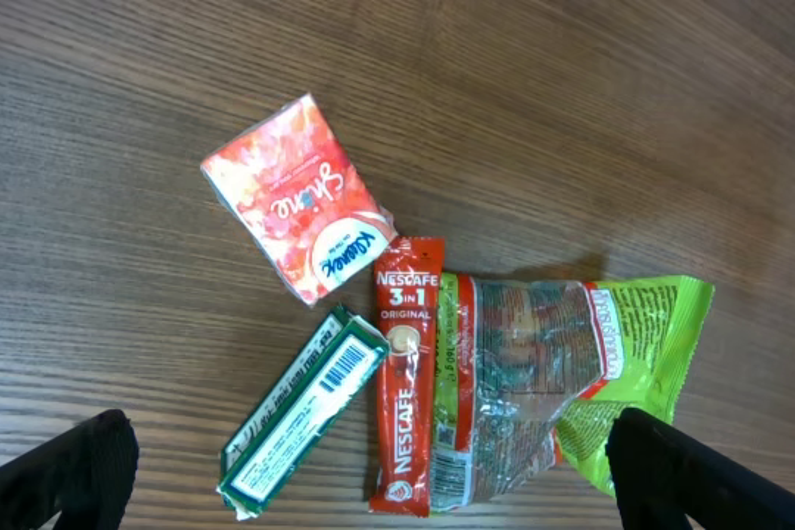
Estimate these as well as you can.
the teal packet located at (342, 354) z-depth: 21.0 centimetres
the teal packet located at (342, 354) end-to-end length: 9.9 centimetres
